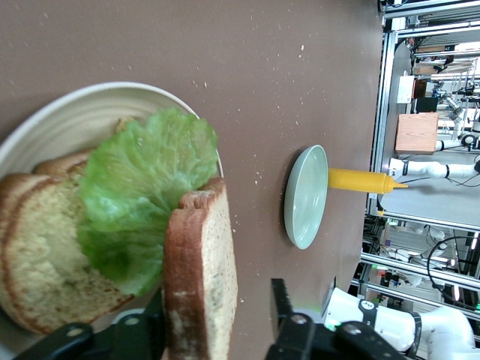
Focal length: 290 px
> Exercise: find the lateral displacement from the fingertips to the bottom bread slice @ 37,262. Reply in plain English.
The side-to-side move that centers the gripper on the bottom bread slice @ 37,262 is 9.7 cm to the left.
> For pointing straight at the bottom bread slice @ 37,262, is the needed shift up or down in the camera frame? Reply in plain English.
From the wrist cam's viewpoint, getting the tool on the bottom bread slice @ 37,262 means going up.
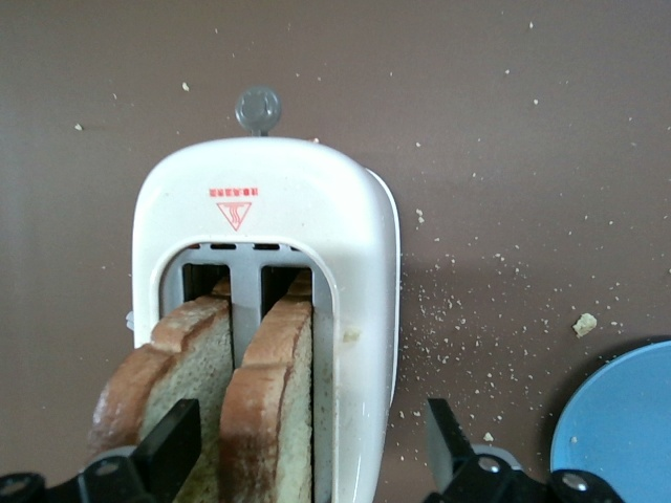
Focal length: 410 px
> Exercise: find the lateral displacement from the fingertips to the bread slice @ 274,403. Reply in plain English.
The side-to-side move that centers the gripper on the bread slice @ 274,403 is 1.1 cm to the left.
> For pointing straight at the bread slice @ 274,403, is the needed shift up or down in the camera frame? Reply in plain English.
From the wrist cam's viewpoint, getting the tool on the bread slice @ 274,403 means going up.
